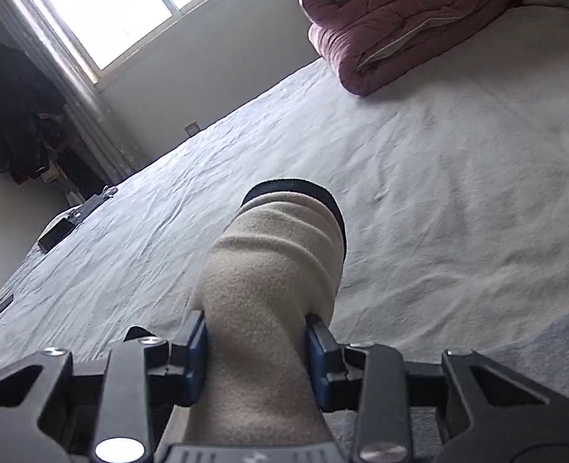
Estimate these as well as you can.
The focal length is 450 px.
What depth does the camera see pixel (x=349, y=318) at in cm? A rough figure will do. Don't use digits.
forty-one centimetres
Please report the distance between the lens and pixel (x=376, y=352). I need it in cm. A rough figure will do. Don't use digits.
ten centimetres
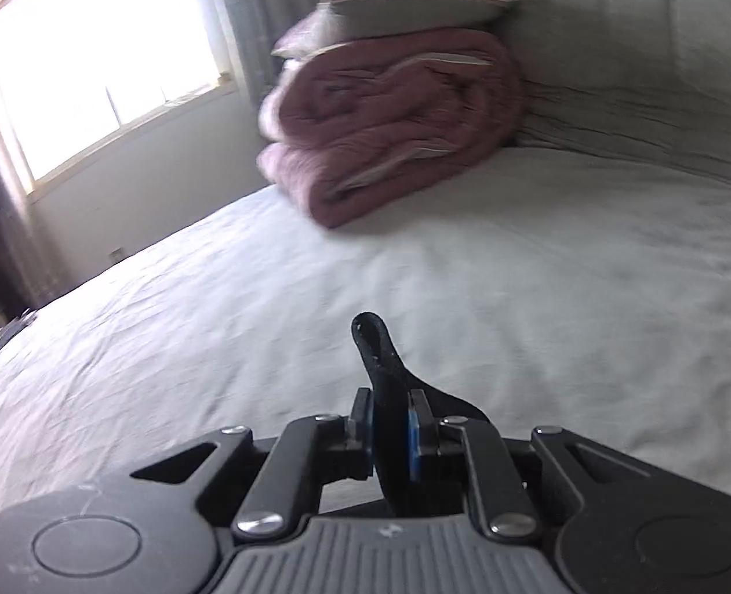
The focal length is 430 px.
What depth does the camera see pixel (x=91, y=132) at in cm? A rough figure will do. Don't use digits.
two hundred five centimetres
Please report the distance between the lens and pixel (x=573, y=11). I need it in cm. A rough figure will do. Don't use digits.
fifty-eight centimetres
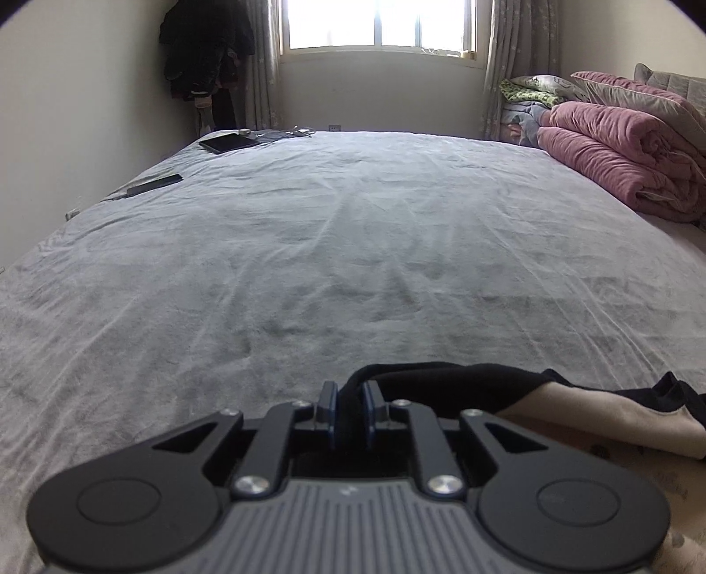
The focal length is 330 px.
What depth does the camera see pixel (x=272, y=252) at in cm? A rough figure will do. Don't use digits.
forty centimetres
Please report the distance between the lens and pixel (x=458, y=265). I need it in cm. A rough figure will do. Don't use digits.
thirty-seven centimetres
